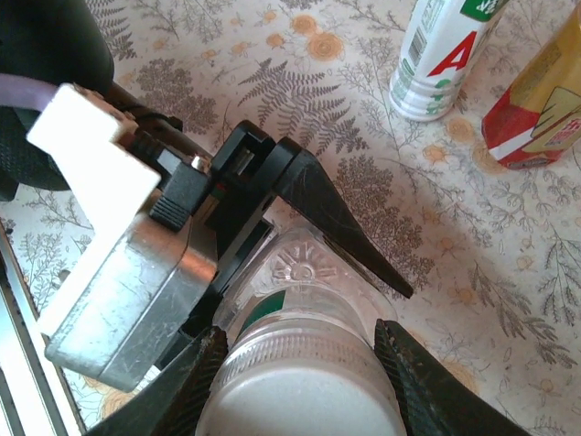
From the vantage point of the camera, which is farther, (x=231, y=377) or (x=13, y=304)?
(x=13, y=304)

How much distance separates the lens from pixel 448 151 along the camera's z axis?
351 millimetres

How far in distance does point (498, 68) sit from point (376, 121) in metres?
0.150

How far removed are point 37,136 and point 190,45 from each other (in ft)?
1.265

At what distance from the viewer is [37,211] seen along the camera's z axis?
354 mm

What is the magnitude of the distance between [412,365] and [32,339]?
0.356 m

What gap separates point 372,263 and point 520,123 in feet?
0.757

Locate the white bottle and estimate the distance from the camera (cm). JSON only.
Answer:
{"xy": [441, 54], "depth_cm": 27.8}

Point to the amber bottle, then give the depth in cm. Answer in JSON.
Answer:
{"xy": [537, 109], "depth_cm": 27.2}

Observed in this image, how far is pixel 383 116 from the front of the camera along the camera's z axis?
368mm

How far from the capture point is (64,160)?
82mm

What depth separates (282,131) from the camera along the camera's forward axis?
0.369m

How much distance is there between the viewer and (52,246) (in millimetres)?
340

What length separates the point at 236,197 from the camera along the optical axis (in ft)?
0.464

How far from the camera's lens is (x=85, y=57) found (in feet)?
0.435

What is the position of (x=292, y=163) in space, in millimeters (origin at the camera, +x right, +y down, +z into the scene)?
(1, -21, 139)

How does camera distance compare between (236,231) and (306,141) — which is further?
(306,141)

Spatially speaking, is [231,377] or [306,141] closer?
[231,377]

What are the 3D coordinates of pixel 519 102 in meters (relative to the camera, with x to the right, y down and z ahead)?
(0.186, -0.094, 0.288)

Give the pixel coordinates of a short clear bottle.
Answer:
(308, 274)
